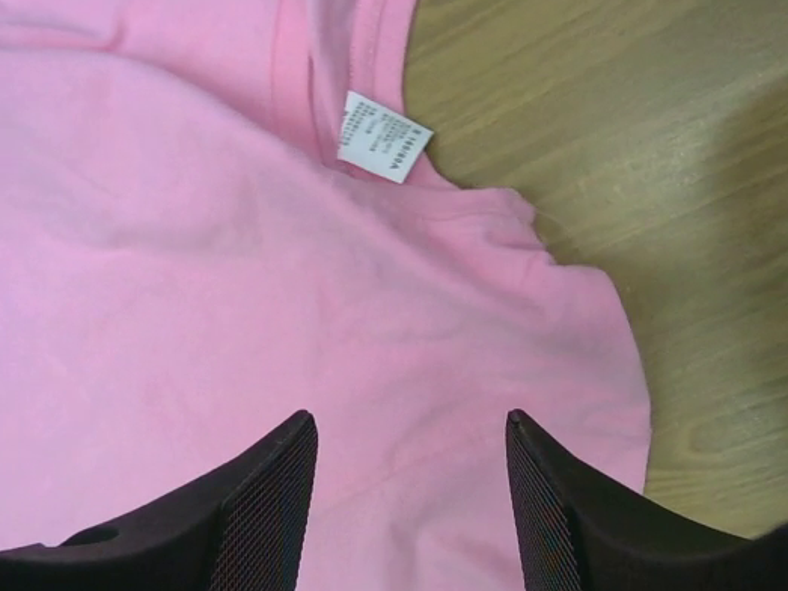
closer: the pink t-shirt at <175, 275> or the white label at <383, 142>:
white label
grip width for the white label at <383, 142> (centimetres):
3
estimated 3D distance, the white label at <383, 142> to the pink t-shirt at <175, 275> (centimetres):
13
